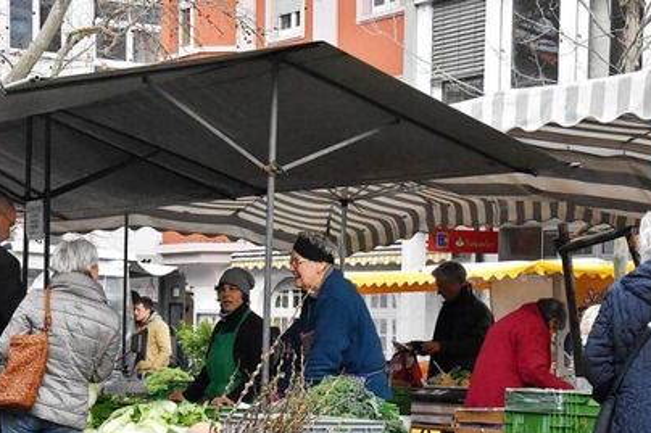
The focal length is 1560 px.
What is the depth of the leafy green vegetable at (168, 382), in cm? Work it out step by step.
Edges: (147, 394), (193, 376)
Physical size ≈ 39.4 cm
Apparent size = √((193 - 147)² + (394 - 376)²) = 49 px
Depth = focal length · physical size / apparent size = 1560 · 39.4 / 49 = 1254.4 cm
